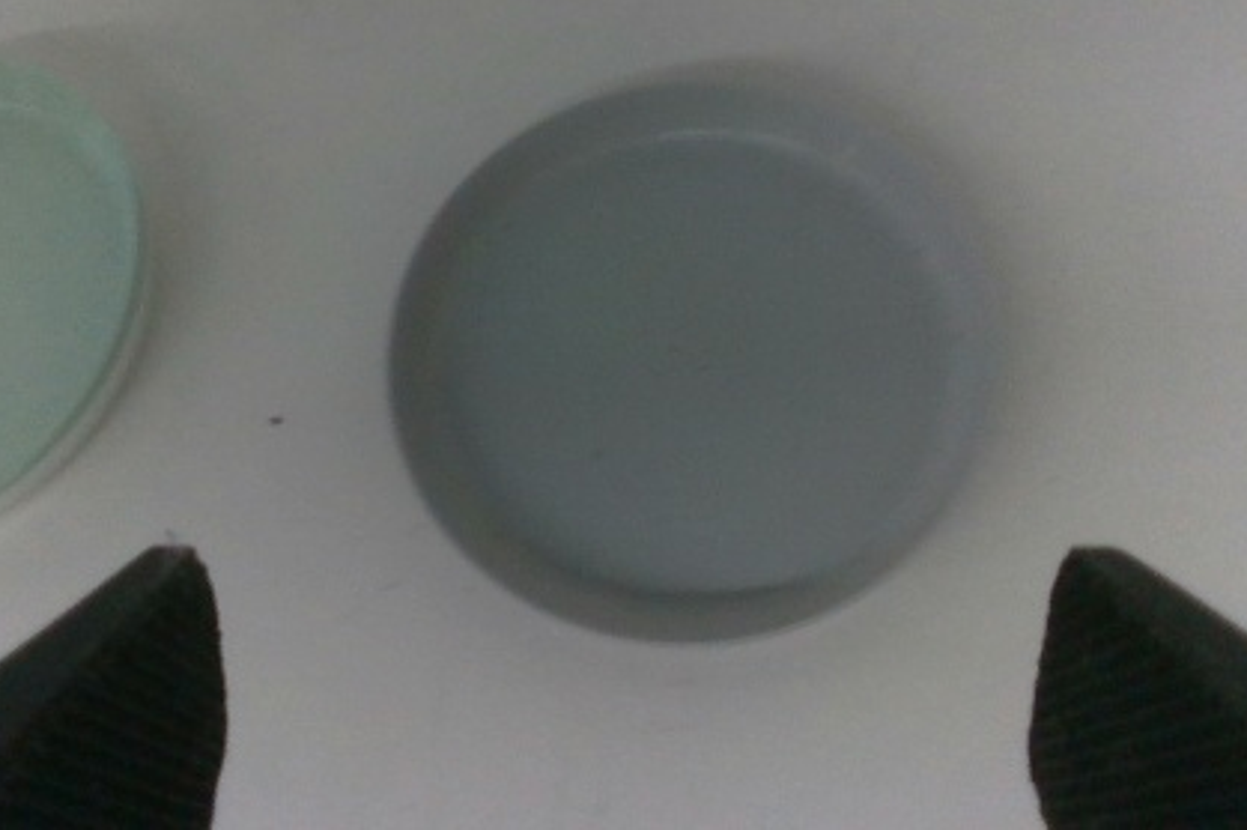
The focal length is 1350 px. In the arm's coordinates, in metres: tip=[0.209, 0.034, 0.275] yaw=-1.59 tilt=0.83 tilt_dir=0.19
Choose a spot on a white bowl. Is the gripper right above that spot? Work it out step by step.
White bowl: pixel (99, 383)
Spot straight below the gripper: below the picture
Gap right in the picture ≈ -0.218 m
Gap up in the picture ≈ 0.143 m
Picture right, in the arm's axes = (cos(yaw), sin(yaw)) = (cos(-1.59), sin(-1.59)) = (-0.019, -1.000)
Picture up, in the arm's axes = (-sin(yaw), cos(yaw)) = (1.000, -0.019)
Move = gap right × picture right + gap up × picture up = -0.218 × (-0.019, -1.000) + 0.143 × (1.000, -0.019) = (0.147, 0.215) m
New position = tip + move = (0.209, 0.034) + (0.147, 0.215) = (0.356, 0.249) m
Distance to move = √(0.147² + 0.215²) = 0.260 m
Lined up (within 0.02 m)? 0.260 ≥ 0.02, so no
